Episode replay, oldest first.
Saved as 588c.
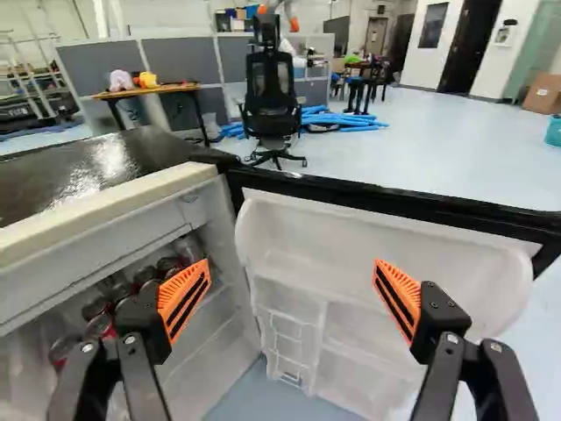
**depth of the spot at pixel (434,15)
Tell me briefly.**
Approximately 517 cm.

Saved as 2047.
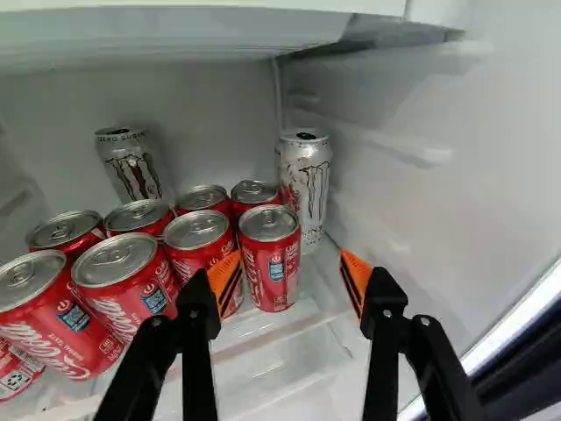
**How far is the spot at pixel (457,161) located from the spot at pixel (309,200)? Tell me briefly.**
About 14 cm apart.

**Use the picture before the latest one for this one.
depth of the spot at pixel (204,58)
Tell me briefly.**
About 249 cm from the camera.

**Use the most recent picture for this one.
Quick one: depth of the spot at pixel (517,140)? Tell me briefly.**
11 cm.

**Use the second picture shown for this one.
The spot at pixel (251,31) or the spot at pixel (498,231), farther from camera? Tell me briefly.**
I think the spot at pixel (498,231).

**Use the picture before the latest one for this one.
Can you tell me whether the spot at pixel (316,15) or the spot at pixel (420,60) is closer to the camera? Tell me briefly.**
Looks like the spot at pixel (420,60).

